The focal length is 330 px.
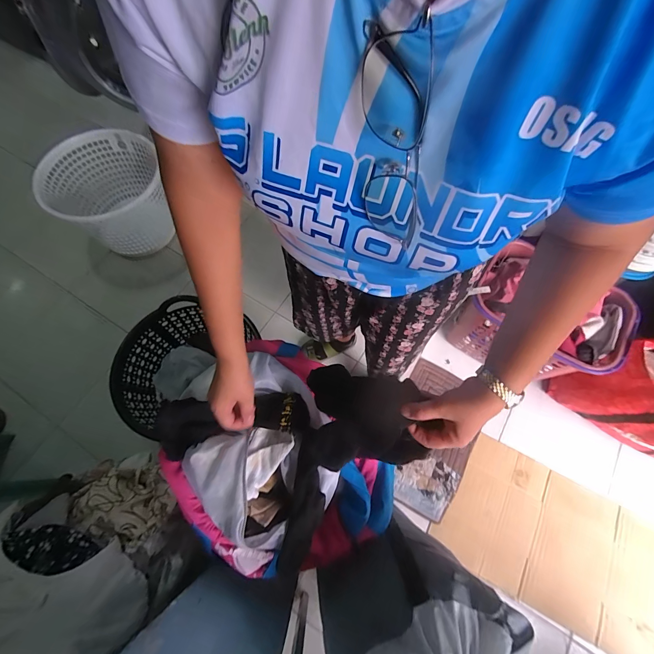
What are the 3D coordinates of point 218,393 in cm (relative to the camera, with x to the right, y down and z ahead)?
(-15.5, 9.5, 46.6)

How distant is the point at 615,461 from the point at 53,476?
1.992 meters

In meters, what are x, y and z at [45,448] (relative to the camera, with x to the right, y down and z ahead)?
(-0.957, 0.412, 1.107)

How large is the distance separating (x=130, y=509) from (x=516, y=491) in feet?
3.928

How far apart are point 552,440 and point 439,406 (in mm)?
1094

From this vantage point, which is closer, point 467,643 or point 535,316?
point 535,316

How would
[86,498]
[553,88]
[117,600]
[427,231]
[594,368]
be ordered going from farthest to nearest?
1. [594,368]
2. [86,498]
3. [117,600]
4. [427,231]
5. [553,88]

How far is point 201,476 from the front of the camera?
1.775ft

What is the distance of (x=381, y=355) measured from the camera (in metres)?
0.755

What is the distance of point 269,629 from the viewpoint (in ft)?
1.723

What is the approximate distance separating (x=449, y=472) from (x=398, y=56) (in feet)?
4.106

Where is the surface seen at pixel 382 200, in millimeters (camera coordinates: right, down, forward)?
(42, -96, 247)

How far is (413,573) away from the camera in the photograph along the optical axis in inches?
21.65

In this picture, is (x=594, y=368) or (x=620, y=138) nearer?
(x=620, y=138)

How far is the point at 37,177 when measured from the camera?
3.928 feet

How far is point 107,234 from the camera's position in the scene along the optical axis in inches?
50.86

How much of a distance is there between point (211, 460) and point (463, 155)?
0.556 metres

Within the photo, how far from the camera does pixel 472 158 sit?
201 millimetres

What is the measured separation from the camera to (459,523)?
1095 mm

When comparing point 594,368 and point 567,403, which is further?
point 567,403

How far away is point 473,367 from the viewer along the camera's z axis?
1293mm

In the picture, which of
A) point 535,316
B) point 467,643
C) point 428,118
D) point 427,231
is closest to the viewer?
point 428,118

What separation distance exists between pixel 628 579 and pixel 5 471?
2.034 m
